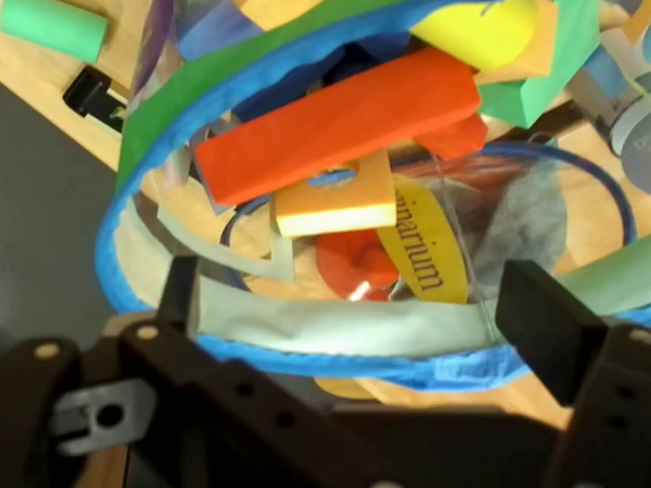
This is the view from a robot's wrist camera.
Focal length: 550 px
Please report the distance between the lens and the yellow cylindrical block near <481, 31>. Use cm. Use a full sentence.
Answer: The camera is separated from the yellow cylindrical block near <481, 31> by 26.3 cm.
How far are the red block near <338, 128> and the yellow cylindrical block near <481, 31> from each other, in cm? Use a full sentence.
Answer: The red block near <338, 128> and the yellow cylindrical block near <481, 31> sit about 8.2 cm from each other.
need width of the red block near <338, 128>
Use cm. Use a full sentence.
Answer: A grasp on the red block near <338, 128> requires a jaw opening of about 4.1 cm.
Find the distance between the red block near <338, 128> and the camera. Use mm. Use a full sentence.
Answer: Measured from the camera, the red block near <338, 128> is 296 mm away.
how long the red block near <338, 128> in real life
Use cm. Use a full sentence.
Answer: From one end to the other, the red block near <338, 128> is roughly 15.2 cm.
